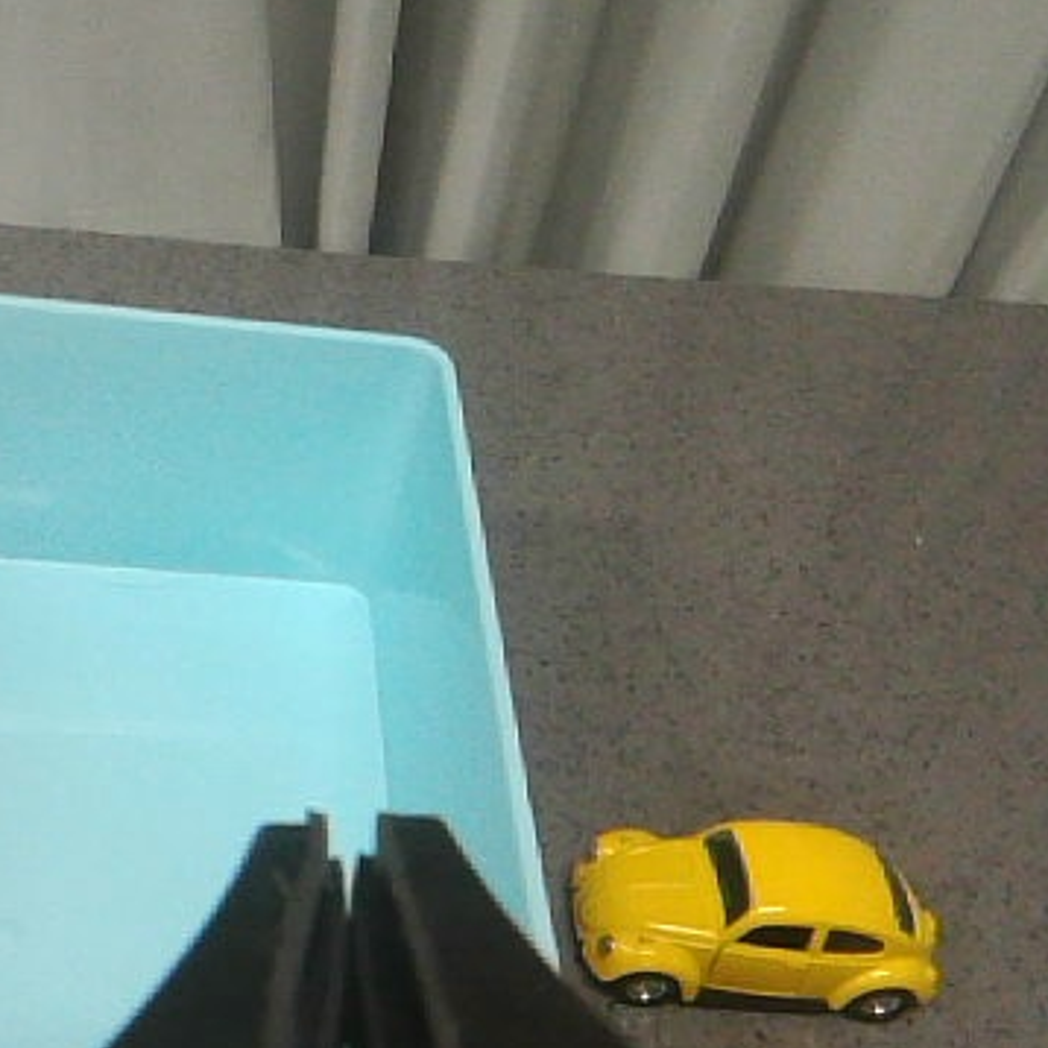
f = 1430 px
[request] How wide should I open the fingers to get around the yellow beetle near <759, 908>?
[reply] Probably around 0.049 metres.
[request] Give me the depth of the yellow beetle near <759, 908>.
[reply] Close to 0.390 metres.
[request] What does the yellow beetle near <759, 908> measure lengthwise?
[reply] Probably 0.106 metres.
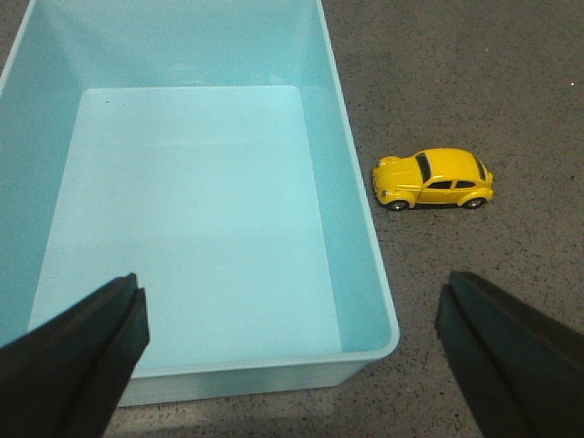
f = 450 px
[request] Give me the depth of the blue box near <177, 150>.
[reply] Close to 0.410 metres.
